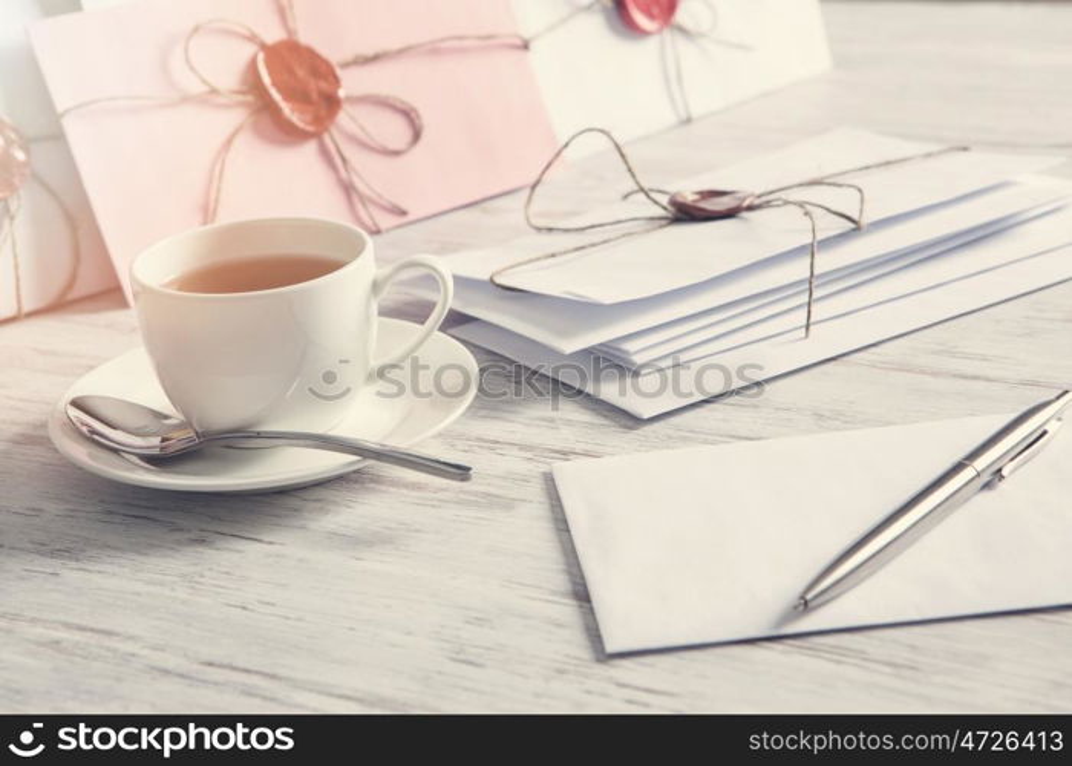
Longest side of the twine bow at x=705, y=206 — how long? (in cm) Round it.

approx. 17 cm

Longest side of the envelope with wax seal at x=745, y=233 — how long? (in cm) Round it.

approx. 23 cm

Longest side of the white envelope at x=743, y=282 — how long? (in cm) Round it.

approx. 23 cm

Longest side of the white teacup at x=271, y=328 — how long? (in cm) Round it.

approx. 10 cm

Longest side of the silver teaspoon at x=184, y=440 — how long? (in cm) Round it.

approx. 13 cm

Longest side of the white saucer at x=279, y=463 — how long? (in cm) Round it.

approx. 14 cm

